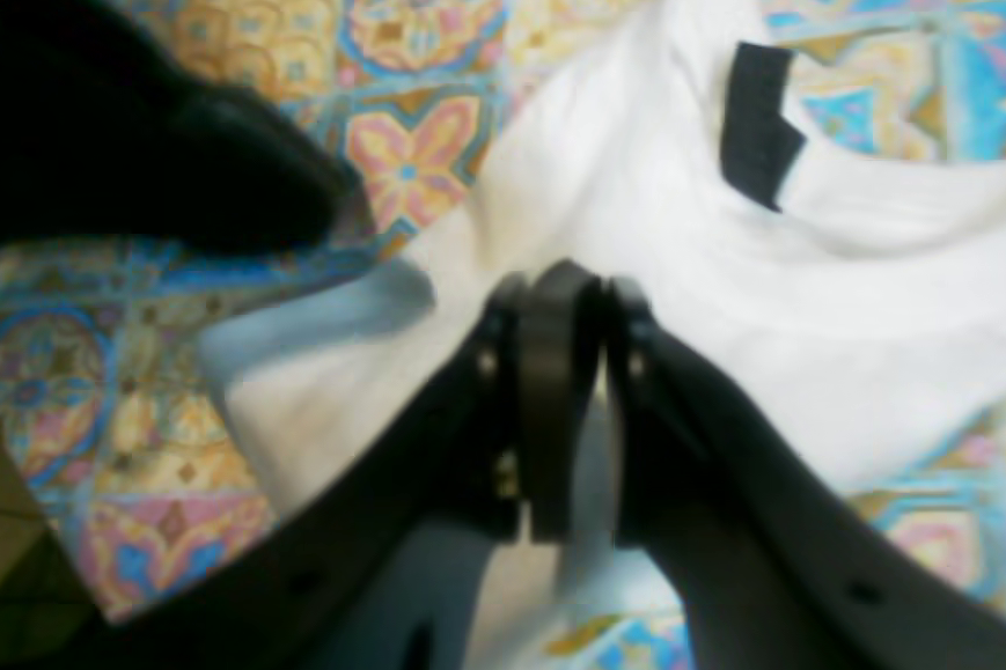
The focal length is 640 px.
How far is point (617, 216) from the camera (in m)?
0.235
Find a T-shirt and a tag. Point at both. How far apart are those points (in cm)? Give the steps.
T-shirt: at (879, 284), depth: about 21.9 cm
Tag: at (756, 122), depth: about 23.8 cm
Difference across the image: about 7.3 cm
Depth difference = 23.8 - 21.9 = 1.9 cm
Straight-line distance = sqrt(difference across the image^2 + depth difference^2) = sqrt(7.3^2 + 1.9^2) = 7.5 cm
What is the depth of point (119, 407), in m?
0.282
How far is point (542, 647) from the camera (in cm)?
21.9
